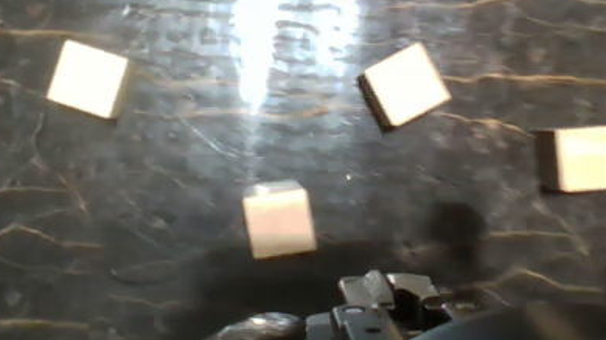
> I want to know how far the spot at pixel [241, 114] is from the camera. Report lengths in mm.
359
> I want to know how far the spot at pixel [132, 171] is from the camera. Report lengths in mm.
356
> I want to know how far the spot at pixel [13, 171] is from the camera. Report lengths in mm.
352
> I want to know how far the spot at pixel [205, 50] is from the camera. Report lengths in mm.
356
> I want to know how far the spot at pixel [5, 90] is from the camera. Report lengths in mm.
349
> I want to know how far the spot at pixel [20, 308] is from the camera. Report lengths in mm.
355
